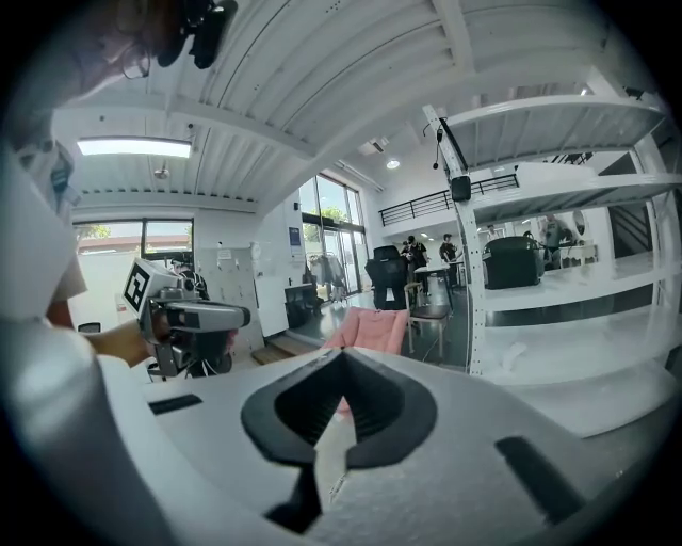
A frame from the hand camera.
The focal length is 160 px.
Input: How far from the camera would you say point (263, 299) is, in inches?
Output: 102.7 in
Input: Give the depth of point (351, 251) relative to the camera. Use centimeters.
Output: 597.7 cm
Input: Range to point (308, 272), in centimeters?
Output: 391.4 cm
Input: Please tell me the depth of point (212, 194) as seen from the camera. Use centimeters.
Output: 231.2 cm
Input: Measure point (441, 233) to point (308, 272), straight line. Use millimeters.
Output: 5913 mm
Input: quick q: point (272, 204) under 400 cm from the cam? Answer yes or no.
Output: yes
